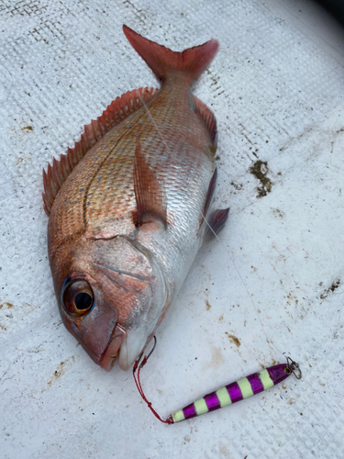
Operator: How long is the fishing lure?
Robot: approx. 119 mm
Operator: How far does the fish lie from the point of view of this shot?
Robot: approx. 311 mm
